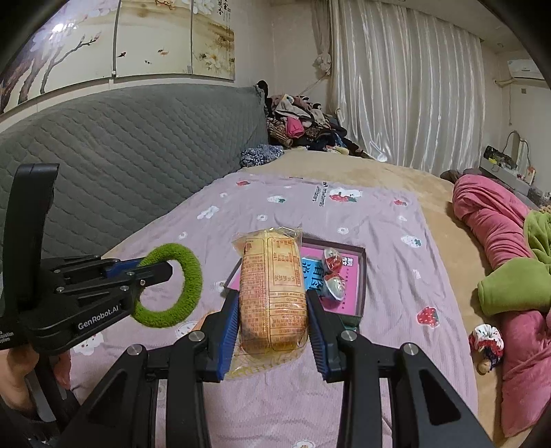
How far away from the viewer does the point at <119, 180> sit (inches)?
24 in or so.
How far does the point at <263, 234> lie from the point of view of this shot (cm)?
The camera is 14 cm from the point at <263, 234>.
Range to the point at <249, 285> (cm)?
About 11 cm.
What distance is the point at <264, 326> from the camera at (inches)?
It's roughly 4 in from the lens.
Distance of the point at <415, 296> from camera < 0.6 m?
Yes.
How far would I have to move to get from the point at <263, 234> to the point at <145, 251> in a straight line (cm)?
58 cm
